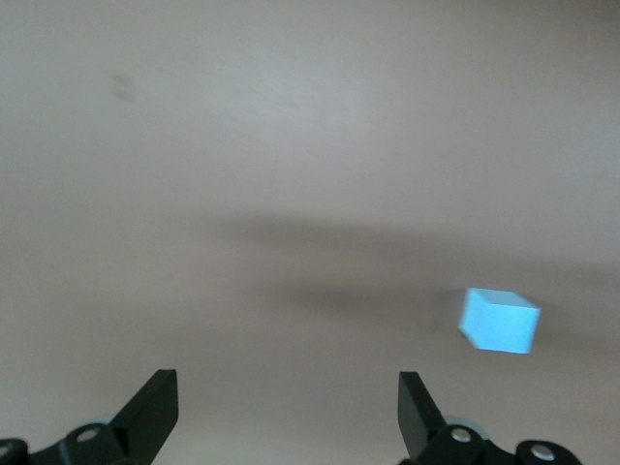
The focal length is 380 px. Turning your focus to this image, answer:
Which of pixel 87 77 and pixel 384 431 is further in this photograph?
pixel 384 431

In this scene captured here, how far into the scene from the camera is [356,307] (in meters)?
0.505

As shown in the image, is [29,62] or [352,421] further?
[352,421]

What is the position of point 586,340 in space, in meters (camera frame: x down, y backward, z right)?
(0.145, -0.519, 0.381)

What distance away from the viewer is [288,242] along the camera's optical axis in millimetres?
485

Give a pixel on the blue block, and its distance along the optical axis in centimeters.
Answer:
[498,320], 45.0 centimeters

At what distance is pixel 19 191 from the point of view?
46.6cm

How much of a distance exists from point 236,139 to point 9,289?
0.364 m

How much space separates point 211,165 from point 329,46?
198 mm

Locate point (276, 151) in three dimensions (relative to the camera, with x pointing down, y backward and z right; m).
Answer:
(-0.104, -0.460, -0.045)

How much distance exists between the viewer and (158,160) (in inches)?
18.12

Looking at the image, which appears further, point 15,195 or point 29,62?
point 15,195

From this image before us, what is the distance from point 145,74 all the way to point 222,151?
0.124m

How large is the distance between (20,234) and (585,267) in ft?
2.428

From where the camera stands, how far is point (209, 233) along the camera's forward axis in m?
0.481

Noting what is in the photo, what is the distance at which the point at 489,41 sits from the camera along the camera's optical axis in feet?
1.427

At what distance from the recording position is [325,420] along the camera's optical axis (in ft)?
1.777

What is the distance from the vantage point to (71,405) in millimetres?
532
